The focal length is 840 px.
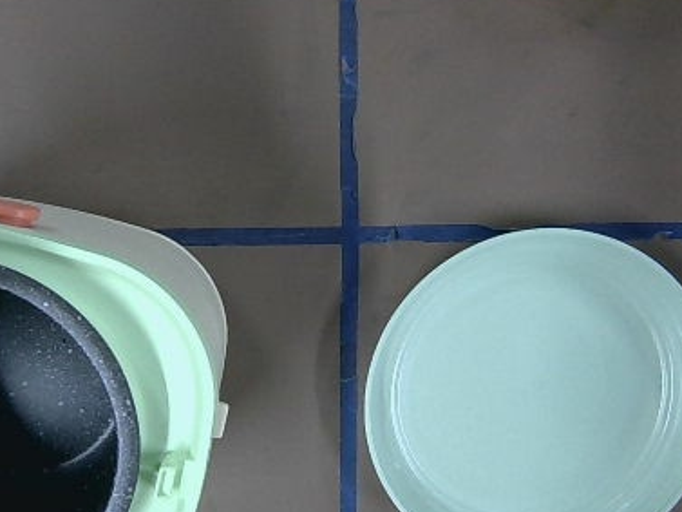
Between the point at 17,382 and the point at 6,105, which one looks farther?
the point at 6,105

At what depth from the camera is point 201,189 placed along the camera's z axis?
469mm

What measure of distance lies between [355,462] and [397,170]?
17.4 cm

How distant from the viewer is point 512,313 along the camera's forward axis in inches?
18.87

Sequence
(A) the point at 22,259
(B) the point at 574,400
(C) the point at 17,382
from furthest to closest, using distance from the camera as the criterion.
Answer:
(B) the point at 574,400, (C) the point at 17,382, (A) the point at 22,259

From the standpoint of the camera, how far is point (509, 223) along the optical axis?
0.481m

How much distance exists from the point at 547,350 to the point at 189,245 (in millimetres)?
214

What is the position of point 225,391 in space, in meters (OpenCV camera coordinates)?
(-0.068, 0.079, 0.485)

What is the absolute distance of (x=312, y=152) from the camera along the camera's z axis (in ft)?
1.540

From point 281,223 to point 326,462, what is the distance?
14.5 centimetres

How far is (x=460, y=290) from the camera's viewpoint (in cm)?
47.1

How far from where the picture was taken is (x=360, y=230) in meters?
0.476

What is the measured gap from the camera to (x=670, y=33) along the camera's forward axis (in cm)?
47.1

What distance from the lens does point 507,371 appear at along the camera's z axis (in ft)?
1.586

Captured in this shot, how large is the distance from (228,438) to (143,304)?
203mm

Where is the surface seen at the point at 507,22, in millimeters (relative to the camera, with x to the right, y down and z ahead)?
(91, -128, 465)

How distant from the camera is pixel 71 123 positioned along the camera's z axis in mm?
460

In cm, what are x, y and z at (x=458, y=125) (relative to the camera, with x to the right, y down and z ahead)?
(6.5, -7.3, 47.2)

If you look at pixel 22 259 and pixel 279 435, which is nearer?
pixel 22 259

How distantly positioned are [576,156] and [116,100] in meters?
0.258

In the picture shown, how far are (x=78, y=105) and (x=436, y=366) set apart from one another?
9.74 inches

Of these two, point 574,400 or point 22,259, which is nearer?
point 22,259

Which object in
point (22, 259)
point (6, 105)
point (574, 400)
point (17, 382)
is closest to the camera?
point (22, 259)
